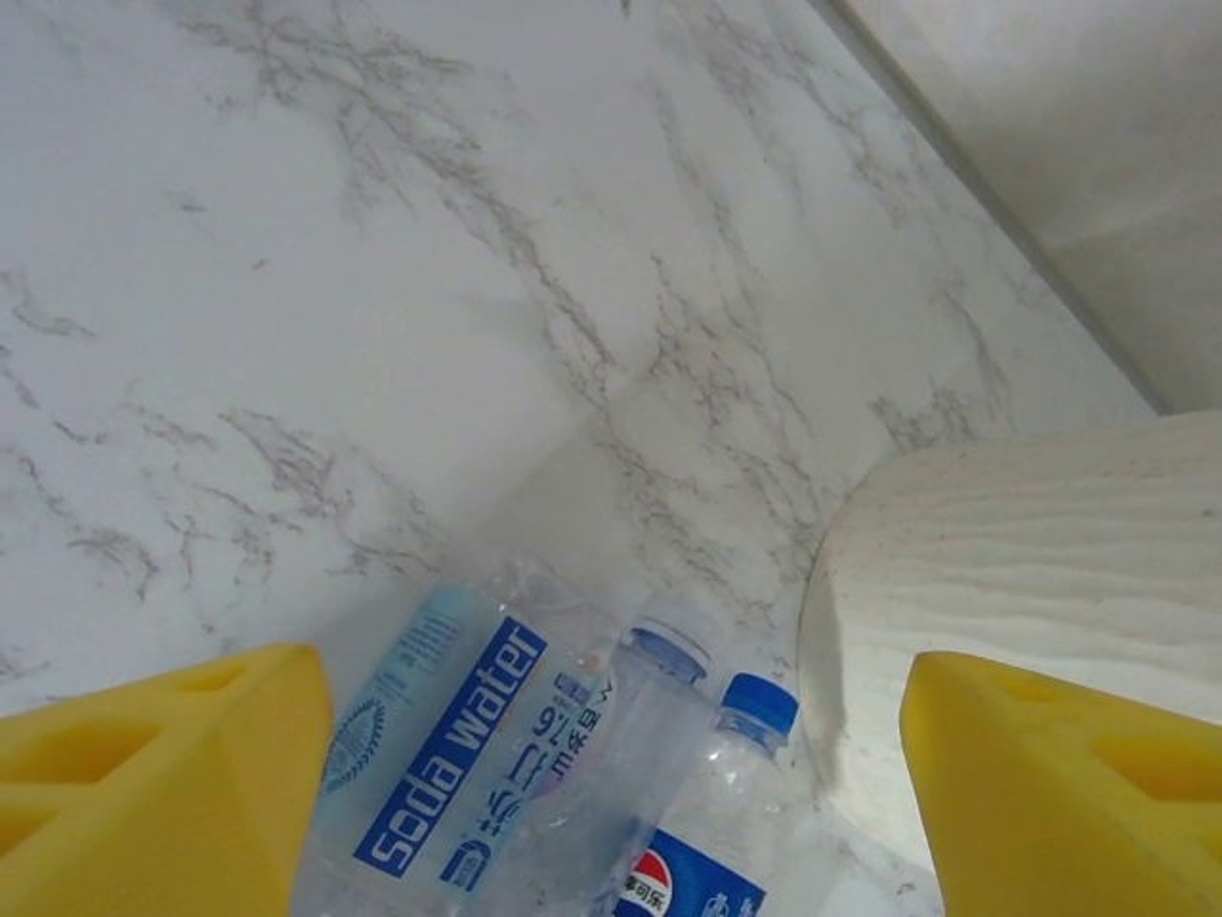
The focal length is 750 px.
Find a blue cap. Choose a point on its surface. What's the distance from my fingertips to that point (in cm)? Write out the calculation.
Where the fingertips would meet: at (615, 688), depth ≈ 9.5 cm
Blue cap: at (753, 696), depth ≈ 30.4 cm
Forward = object depth - fingertip depth = 30.4 - 9.5 = 20.9 cm
Right of the fingertips ≈ 5.8 cm
Down from the fingertips ≈ 6.9 cm
Total distance = √(forward² + right² + down²) = √(20.9² + 5.8² + 6.9²) = 22.8 cm
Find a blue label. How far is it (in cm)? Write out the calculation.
Pixel: (451, 749)
Edge pixels: (430, 735), (474, 763)
Size in the image = √((474 - 430)² + (763 - 735)²) = 52 px
Actual size ≈ 1.5 cm
Depth = focal length · actual size / size in the image = 750 · 1.5 / 52 = 21.6 cm
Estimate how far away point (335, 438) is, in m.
0.255
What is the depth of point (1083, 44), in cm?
39.3
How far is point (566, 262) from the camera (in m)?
0.306
